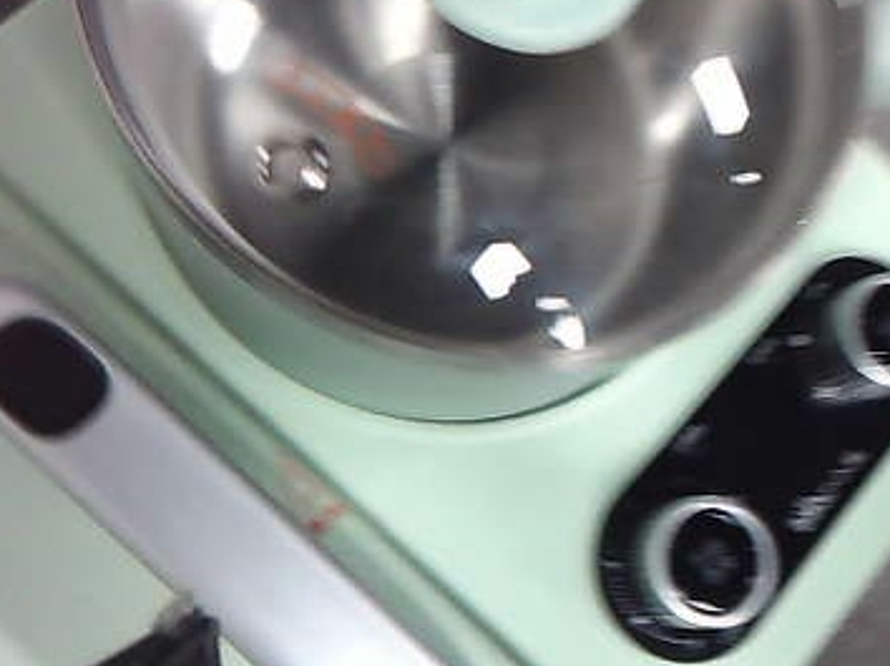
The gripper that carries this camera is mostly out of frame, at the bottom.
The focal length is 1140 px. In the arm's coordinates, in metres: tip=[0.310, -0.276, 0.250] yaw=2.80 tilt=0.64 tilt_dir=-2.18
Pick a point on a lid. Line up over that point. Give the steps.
Lid: pixel (458, 38)
Spot straight below the gripper: (498, 656)
Error right in the image ≈ -0.017 m
Error up in the image ≈ 0.111 m
Image right, in the arm's axes = (cos(yaw), sin(yaw)) = (cos(2.80), sin(2.80)) = (-0.942, 0.335)
Image up, in the arm's axes = (-sin(yaw), cos(yaw)) = (-0.335, -0.942)
Move = error right * image right + error up * image up = -0.017 * (-0.942, 0.335) + 0.111 * (-0.335, -0.942) = (-0.021, -0.110) m
Target = tip + move = (0.310, -0.276) + (-0.021, -0.110) = (0.289, -0.386) m
Distance to move = sqrt((-0.021)^2 + (-0.110)^2) = 0.112 m
Lined up before the move (within 0.02 m)? 0.112 >= 0.02, so no
